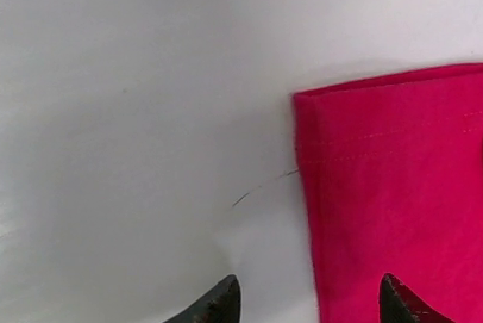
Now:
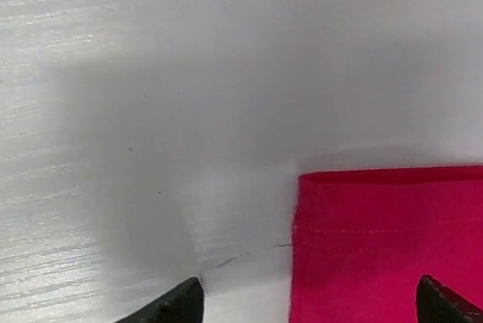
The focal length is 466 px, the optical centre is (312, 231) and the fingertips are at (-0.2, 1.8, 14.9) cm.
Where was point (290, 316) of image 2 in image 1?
[313, 245]
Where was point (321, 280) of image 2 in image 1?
[335, 200]
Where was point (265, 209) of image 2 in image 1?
[267, 135]
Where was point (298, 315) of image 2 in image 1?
[320, 242]
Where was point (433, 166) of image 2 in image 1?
[406, 70]
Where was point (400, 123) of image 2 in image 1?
[368, 33]
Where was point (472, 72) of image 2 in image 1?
out of view
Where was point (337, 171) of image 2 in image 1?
[323, 86]
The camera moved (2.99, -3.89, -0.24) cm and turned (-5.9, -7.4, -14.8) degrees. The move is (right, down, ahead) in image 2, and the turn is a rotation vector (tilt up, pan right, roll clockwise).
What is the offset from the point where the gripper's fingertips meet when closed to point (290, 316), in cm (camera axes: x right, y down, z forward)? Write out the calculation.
In image 1: (313, 245)
Lens distortion: small
Without the rotation = (313, 245) rotated by (5.9, 7.4, 14.8) degrees = (376, 205)
Shift in y = 205 - 316 = -111 px
Pixels from centre = 205 - 231 = -26 px
Depth = (focal length * move down - pixels from centre * move ahead) / shift = (466 * (-3.89) - (-26) * (-0.24)) / (-111) = (-1812.74 - 6.24) / (-111) = -1818.98 / (-111) = 16.4 cm
Right of the camera = (x - centre x) * depth / focal length = (290 - 312) * 16.4 / 466 = -0.8 cm
Down from the camera = (y - centre y) * depth / focal length = (316 - 231) * 16.4 / 466 = 3.0 cm
Offset = (right, down, depth) - fingertips = (-0.8, 3.0, 16.4) - (-0.2, 1.8, 14.9) = (-0.6, 1.2, 1.5) cm
If I closed now, would that point be between the fingertips? no
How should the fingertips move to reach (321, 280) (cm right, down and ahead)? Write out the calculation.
In image 1: (335, 200)
Lens distortion: small
Without the rotation = (335, 200) rotated by (5.9, 7.4, 14.8) degrees = (410, 166)
Shift in y = 166 - 280 = -114 px
Pixels from centre = 166 - 231 = -65 px
Depth = (focal length * move down - pixels from centre * move ahead) / shift = (466 * (-3.89) - (-65) * (-0.24)) / (-114) = (-1812.74 - 15.6) / (-114) = -1828.34 / (-114) = 16.0 cm
Right of the camera = (x - centre x) * depth / focal length = (321 - 312) * 16.0 / 466 = 0.3 cm
Down from the camera = (y - centre y) * depth / focal length = (280 - 231) * 16.0 / 466 = 1.7 cm
Offset = (right, down, depth) - fingertips = (0.3, 1.7, 16.0) - (-0.2, 1.8, 14.9) = (0.5, -0.1, 1.1) cm
If I closed now, would that point be between the fingertips? maybe
